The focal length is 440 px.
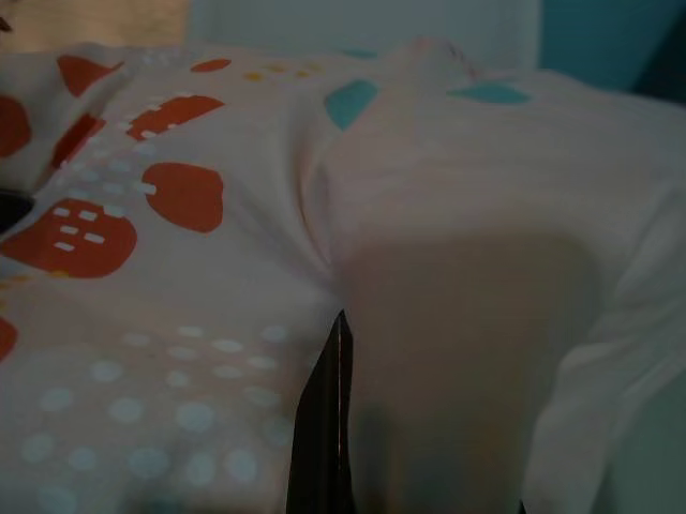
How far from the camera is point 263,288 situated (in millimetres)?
116

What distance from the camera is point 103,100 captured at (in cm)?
16.5

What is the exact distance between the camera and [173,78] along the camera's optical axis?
0.17 meters

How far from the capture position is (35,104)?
15.8 centimetres

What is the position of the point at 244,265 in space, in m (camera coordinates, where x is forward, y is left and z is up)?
(0.119, 0.026, -0.003)

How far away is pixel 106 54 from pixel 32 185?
66 millimetres

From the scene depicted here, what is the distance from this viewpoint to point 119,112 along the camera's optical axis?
0.16 metres

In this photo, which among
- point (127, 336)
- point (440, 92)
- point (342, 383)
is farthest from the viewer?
point (440, 92)

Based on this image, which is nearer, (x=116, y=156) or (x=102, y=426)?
(x=102, y=426)

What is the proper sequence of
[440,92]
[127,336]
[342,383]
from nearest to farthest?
[342,383] < [127,336] < [440,92]

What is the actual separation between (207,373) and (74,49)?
0.15 metres

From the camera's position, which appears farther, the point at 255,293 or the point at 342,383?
the point at 255,293

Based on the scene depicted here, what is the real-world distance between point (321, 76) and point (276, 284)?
0.236 feet

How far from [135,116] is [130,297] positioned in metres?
0.07

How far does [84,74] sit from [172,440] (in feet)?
0.49

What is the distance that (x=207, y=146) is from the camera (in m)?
0.13

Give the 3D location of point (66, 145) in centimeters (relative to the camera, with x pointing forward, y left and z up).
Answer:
(15.6, 9.8, 3.8)

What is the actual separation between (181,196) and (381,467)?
9.4 centimetres

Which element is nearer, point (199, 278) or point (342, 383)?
point (342, 383)

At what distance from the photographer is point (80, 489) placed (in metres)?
0.08

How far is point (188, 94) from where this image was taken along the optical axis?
0.15 m

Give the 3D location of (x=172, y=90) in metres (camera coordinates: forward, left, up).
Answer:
(0.159, 0.061, 0.059)

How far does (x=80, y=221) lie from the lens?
13.3 cm
